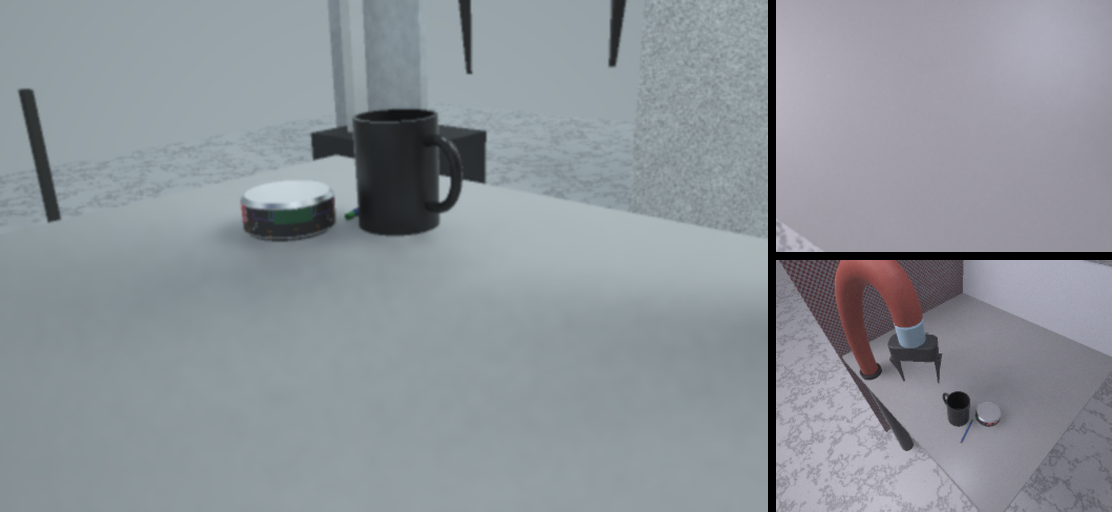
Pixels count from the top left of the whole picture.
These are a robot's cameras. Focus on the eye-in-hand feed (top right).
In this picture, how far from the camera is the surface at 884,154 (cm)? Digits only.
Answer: 25.5
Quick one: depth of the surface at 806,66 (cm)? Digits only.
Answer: 24.8
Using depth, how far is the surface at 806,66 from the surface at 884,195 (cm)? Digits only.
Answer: 7.2
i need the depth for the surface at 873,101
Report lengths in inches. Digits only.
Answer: 9.8
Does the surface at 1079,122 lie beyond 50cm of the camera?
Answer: Nope.
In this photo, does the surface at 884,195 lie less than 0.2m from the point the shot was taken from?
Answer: Nope.
